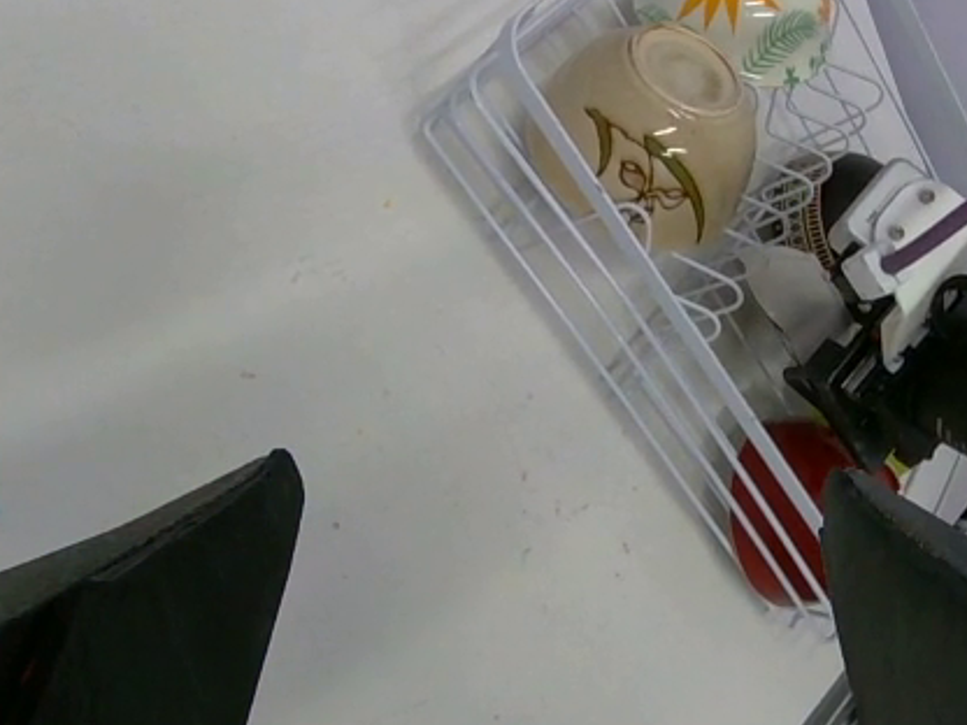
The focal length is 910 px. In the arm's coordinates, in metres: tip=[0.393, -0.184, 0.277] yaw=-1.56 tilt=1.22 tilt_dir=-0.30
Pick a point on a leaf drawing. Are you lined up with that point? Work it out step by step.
Leaf drawing: at (786, 33)
Spot straight below the gripper: (139, 534)
Gap right in the image ≈ 0.265 m
Gap up in the image ≈ 0.275 m
Image right, in the arm's axes = (cos(yaw), sin(yaw)) = (cos(-1.56), sin(-1.56)) = (0.011, -1.000)
Image up, in the arm's axes = (-sin(yaw), cos(yaw)) = (1.000, 0.011)
Move = gap right · image right + gap up · image up = 0.265 · (0.011, -1.000) + 0.275 · (1.000, 0.011) = (0.278, -0.262) m
Goal = tip + move = (0.393, -0.184) + (0.278, -0.262) = (0.671, -0.446) m
Length of the move = √(0.278² + (-0.262)²) = 0.382 m
Lined up (within 0.02 m)? 0.382 ≥ 0.02, so no
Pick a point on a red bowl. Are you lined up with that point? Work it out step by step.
Red bowl: at (807, 444)
Spot straight below the gripper: (139, 534)
Gap right in the image ≈ 0.335 m
Gap up in the image ≈ 0.064 m
Image right, in the arm's axes = (cos(yaw), sin(yaw)) = (cos(-1.56), sin(-1.56)) = (0.011, -1.000)
Image up, in the arm's axes = (-sin(yaw), cos(yaw)) = (1.000, 0.011)
Move = gap right · image right + gap up · image up = 0.335 · (0.011, -1.000) + 0.064 · (1.000, 0.011) = (0.068, -0.334) m
Goal = tip + move = (0.393, -0.184) + (0.068, -0.334) = (0.461, -0.518) m
Length of the move = √(0.068² + (-0.334)²) = 0.341 m
Lined up (within 0.02 m)? 0.341 ≥ 0.02, so no
